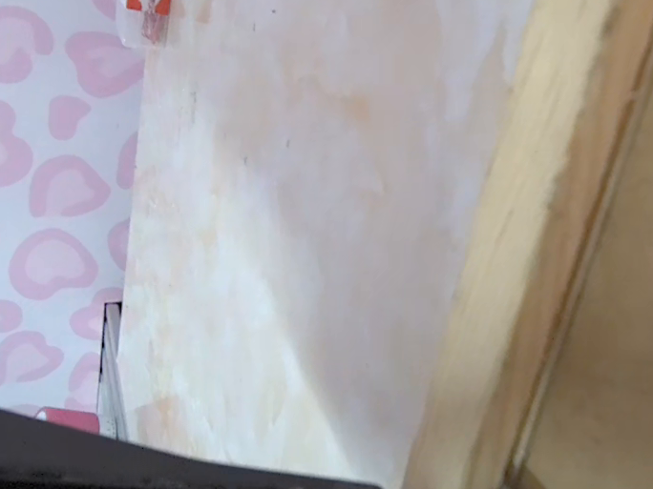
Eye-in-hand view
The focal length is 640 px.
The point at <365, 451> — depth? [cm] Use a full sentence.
The range from the camera to the point at <365, 451> is 16.3cm.
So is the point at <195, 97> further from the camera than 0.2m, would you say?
yep
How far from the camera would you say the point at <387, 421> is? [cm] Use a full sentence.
Along the camera's viewing axis, the point at <387, 421> is 15.3cm out.
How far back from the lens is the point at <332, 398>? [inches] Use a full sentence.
The camera sees the point at <332, 398> at a depth of 7.1in.
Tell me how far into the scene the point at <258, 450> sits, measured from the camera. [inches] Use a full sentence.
The estimated depth of the point at <258, 450> from the camera is 9.4in.
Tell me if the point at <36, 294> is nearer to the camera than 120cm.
yep
